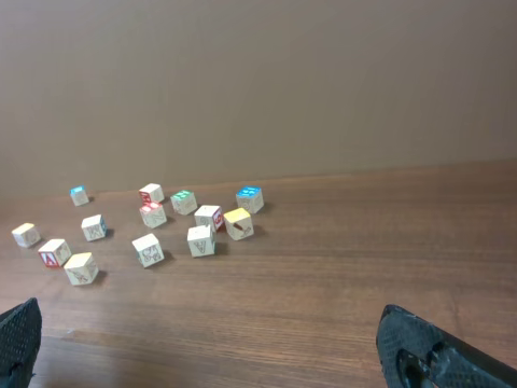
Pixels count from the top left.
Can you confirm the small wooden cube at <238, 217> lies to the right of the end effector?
Yes
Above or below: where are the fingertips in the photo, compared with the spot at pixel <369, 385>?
Above
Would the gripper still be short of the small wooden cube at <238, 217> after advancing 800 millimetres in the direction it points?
No
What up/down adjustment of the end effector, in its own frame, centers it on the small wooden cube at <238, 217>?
Down: 154 millimetres
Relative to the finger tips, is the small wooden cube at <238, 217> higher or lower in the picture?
Higher
